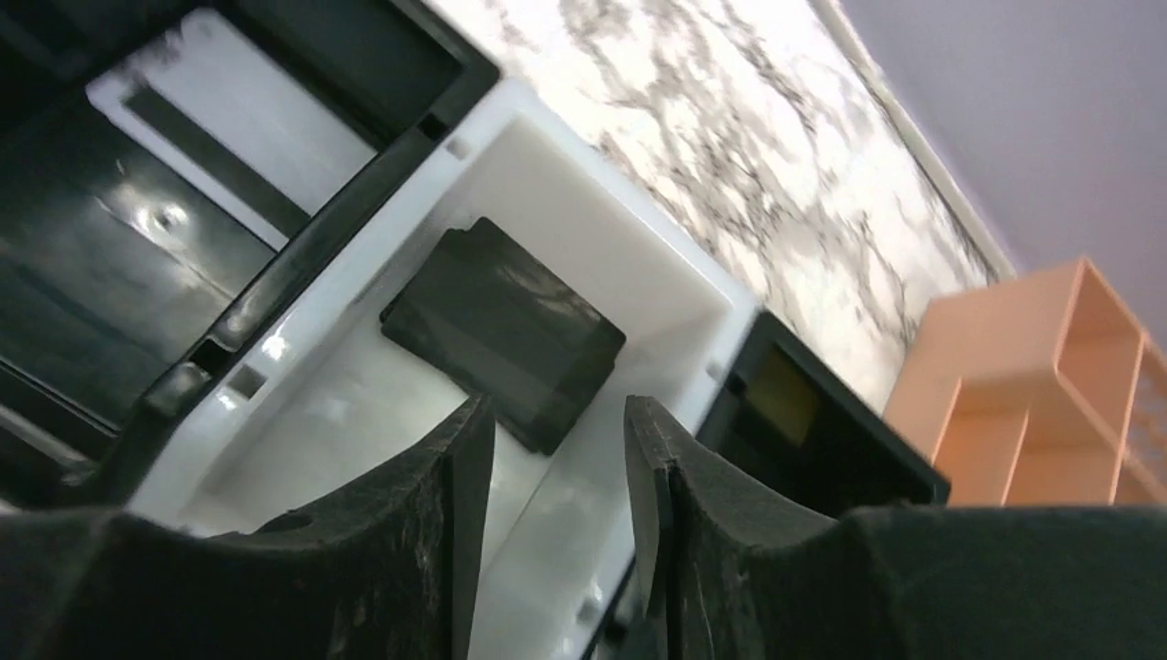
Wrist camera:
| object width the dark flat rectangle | 2.4 in |
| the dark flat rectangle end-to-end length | 3.5 in |
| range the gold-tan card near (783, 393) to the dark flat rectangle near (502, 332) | 4.6 in |
